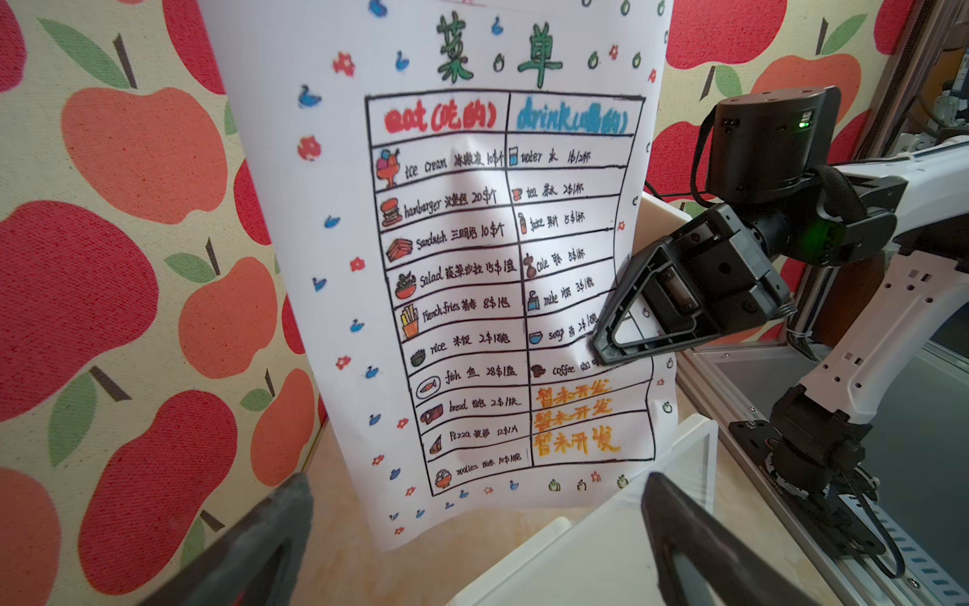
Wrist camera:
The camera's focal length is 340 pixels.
**Could you work out the full three-part move from my fingertips to the menu seen at (445, 131) (centimetres)? Tell me briefly.**
1.3 centimetres left, 8.2 centimetres up and 9.0 centimetres forward to get there.

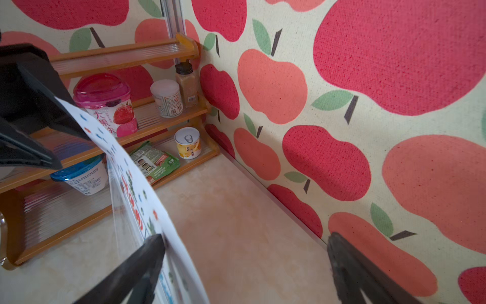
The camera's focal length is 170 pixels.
**Could you work out the full three-part move from my fingertips to the pink-lidded cup seen at (102, 93) (centimetres)? Tell me briefly.**
28.0 centimetres left, 2.7 centimetres up and 27.4 centimetres forward to get there.

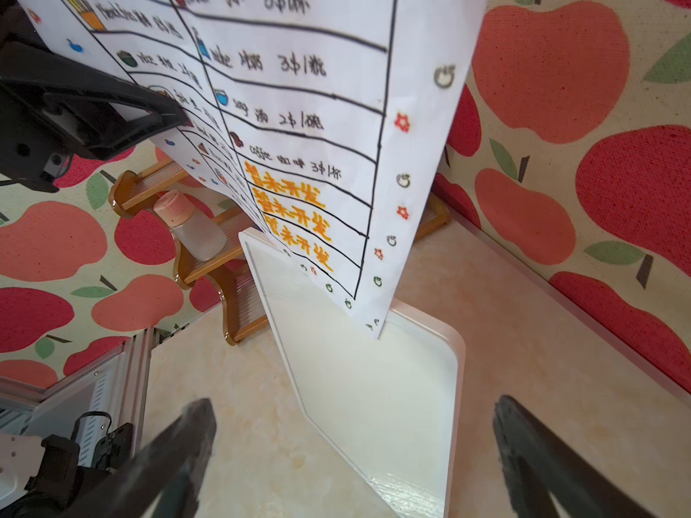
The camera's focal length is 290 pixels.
**Could you work out the full three-part move from my fingertips to the paper seen at (315, 90) (centimetres)? Tell me briefly.**
1.4 centimetres left, 8.9 centimetres up and 5.3 centimetres forward to get there.

